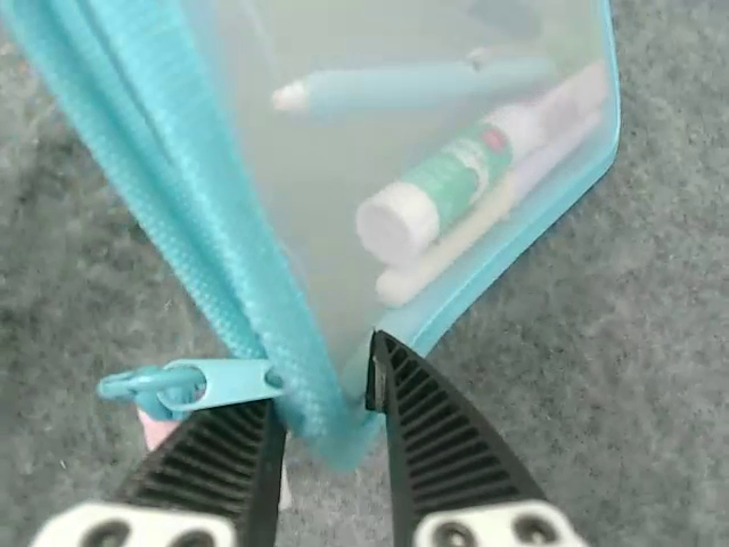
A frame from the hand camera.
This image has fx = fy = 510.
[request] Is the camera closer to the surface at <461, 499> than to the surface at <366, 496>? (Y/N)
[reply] Y
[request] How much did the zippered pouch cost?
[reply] Can't tell from the photo.
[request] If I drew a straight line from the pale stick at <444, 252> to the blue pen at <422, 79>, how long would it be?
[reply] 2.4 inches
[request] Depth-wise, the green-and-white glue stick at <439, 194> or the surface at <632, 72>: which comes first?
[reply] The green-and-white glue stick at <439, 194>
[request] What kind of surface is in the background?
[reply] It's a mottled gray surface that looks like carpet or felt.
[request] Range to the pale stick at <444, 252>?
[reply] 7.1 inches
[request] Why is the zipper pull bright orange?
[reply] The zipper pull isn't orange; it's light blue.
